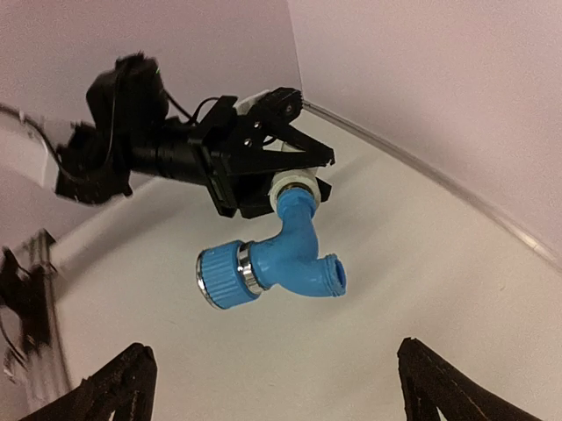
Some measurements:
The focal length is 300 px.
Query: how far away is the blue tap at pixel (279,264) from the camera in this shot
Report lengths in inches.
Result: about 5.8 in
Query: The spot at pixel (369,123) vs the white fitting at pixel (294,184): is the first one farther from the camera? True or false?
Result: true
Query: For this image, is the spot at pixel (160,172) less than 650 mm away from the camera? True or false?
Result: true
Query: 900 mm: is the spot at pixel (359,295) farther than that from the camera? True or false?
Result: false
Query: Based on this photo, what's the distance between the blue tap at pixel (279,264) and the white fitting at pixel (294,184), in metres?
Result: about 0.083 m
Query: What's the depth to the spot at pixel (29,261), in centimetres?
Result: about 52.8 cm
